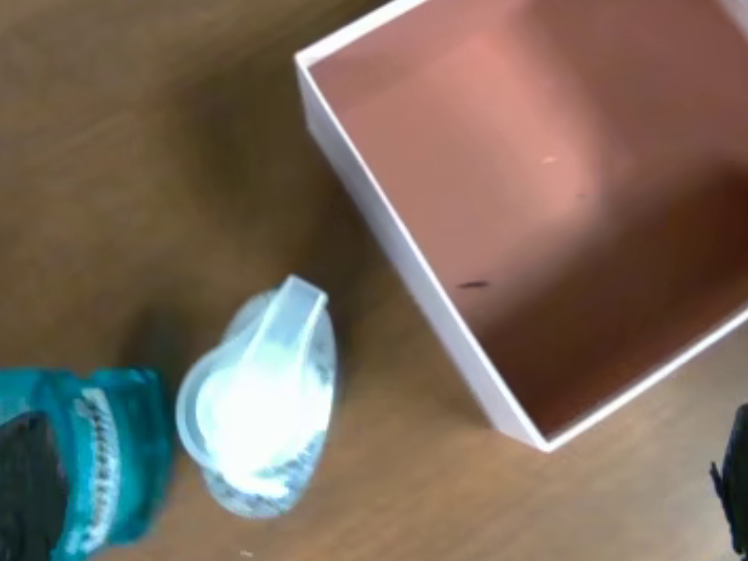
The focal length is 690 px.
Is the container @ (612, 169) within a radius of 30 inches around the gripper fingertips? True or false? true
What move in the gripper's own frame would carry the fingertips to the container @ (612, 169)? 4.7 inches right / 3.1 inches down / 11.1 inches forward
